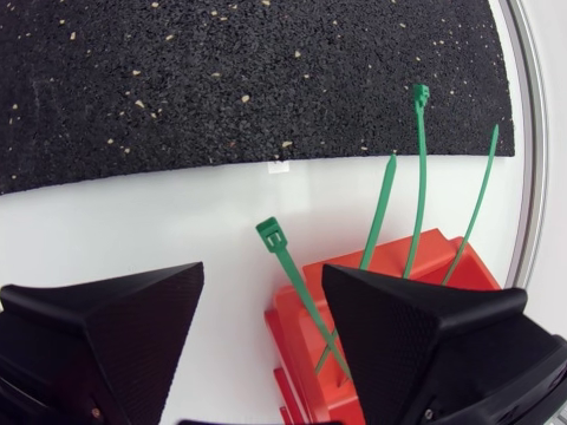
ok so the red box at (427,262) and the point at (216,239), which one is further away from the camera in this shot
Answer:
the point at (216,239)
Has the point at (225,250) got more than 39 centimetres of space between it and the camera? Answer yes or no.
Answer:
no
camera to the point at (119,66) distance pls
Write numbers in words.
Answer:
twelve centimetres
Of the point at (450,158) and the point at (254,92), which sits deeper in the scene?
Answer:
the point at (450,158)
Does the point at (225,209) lie beyond 10 centimetres of the camera? Answer yes or no.
Answer:
yes
What's the depth to the point at (62,196)? Write numbers in words.
Answer:
fourteen centimetres
